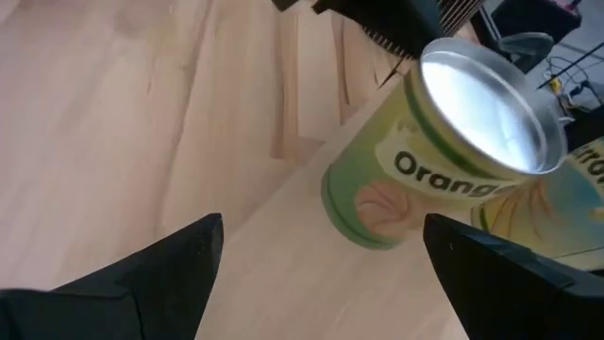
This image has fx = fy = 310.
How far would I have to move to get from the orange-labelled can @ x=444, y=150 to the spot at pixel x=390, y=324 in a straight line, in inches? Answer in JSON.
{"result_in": 4.0}
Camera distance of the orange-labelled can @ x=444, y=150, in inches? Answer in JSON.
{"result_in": 4.5}
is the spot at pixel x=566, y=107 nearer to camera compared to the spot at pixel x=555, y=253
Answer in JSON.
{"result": false}
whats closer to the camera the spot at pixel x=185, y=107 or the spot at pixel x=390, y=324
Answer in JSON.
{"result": "spot at pixel x=390, y=324"}
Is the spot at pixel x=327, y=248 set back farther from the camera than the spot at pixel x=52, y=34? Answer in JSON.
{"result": false}
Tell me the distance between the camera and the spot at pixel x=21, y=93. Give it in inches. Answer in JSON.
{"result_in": 8.0}
